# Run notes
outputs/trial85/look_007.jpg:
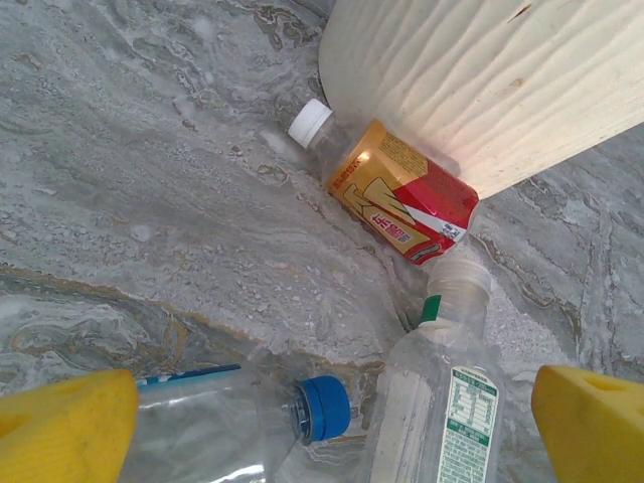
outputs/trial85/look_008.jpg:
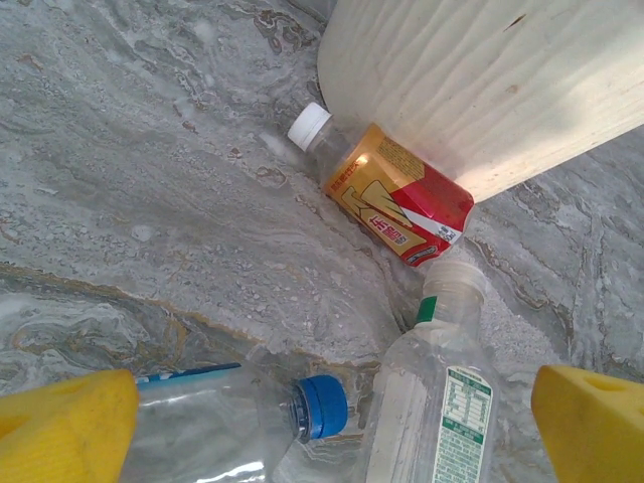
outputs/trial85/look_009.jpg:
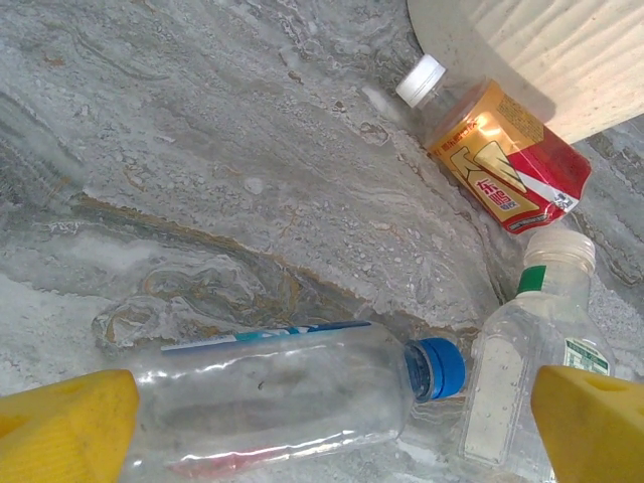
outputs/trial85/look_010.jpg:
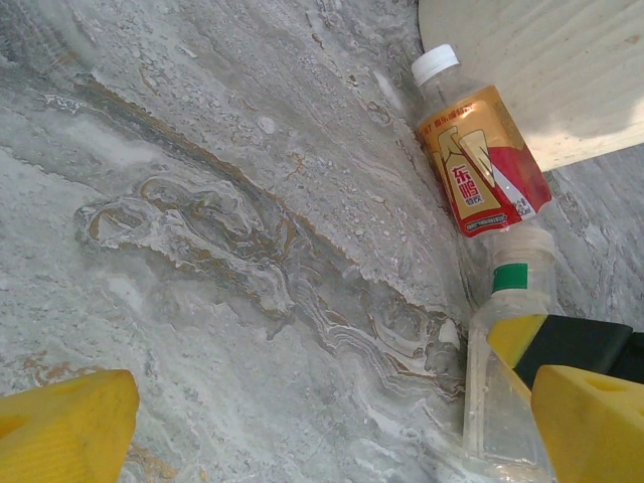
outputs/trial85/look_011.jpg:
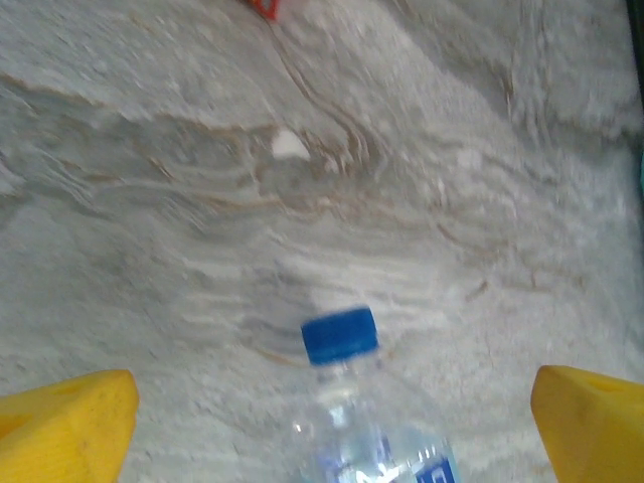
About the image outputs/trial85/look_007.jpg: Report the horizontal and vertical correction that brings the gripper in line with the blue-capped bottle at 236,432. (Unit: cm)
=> left by 5; down by 11
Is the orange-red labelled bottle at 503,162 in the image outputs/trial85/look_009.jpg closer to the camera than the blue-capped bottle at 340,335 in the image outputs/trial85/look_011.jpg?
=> No.
